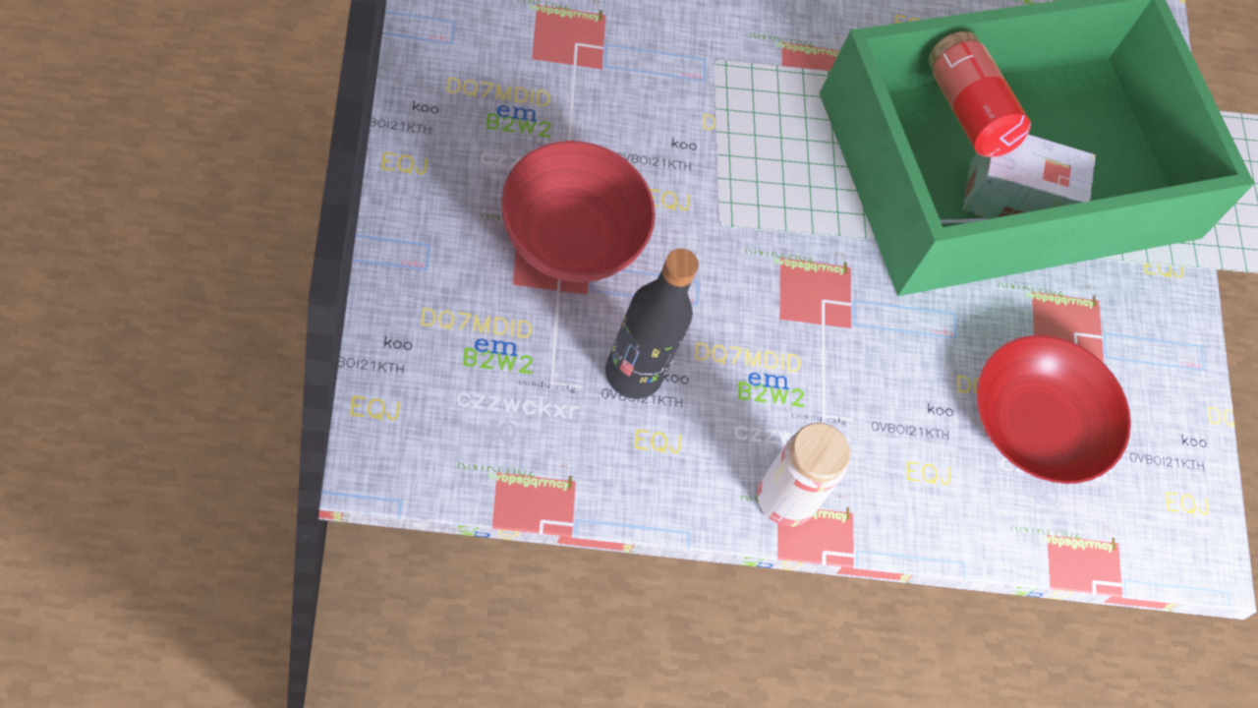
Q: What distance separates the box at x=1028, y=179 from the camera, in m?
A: 1.88
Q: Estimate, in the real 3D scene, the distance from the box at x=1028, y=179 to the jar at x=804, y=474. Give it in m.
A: 0.46
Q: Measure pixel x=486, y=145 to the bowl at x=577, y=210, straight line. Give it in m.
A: 0.12
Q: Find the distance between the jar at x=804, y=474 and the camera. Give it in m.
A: 1.65
